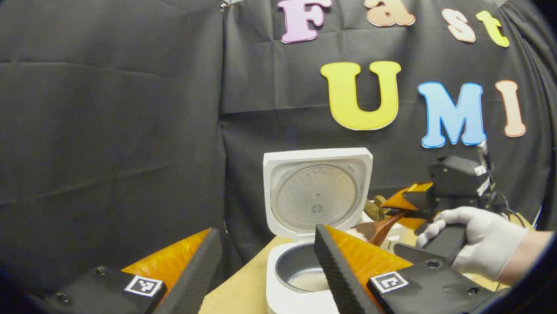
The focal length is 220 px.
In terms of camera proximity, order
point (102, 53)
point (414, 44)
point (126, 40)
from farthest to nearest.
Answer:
point (414, 44)
point (126, 40)
point (102, 53)

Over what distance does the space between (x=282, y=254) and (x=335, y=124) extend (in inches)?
26.55

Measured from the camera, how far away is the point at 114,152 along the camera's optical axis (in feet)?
1.878

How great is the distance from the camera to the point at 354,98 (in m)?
0.874

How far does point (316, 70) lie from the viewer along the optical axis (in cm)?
92.1

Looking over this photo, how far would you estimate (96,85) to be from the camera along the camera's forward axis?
0.467 m

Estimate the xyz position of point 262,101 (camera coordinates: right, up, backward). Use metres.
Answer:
(-0.080, 0.317, -1.021)

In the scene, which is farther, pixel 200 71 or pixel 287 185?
pixel 200 71

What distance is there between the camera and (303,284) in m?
0.477

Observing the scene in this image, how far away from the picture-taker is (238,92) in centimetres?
105.5

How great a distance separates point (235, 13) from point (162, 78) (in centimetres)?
75.4

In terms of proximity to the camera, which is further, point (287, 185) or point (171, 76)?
point (171, 76)

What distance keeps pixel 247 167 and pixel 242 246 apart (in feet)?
1.872

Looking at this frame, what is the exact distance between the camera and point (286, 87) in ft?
3.207

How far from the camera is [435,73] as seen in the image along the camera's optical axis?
708mm

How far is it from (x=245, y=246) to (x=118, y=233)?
0.770m

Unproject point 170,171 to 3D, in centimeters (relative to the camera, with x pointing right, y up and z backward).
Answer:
(-45.9, -7.8, -81.7)

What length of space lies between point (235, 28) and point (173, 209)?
1.182 meters

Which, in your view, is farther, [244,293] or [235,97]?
[235,97]

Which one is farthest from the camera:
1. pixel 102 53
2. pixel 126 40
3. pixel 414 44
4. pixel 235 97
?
pixel 235 97

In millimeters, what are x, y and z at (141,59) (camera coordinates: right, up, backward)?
(-535, 422, -618)

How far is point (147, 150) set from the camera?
2.324 ft

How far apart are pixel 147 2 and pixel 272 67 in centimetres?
73.5
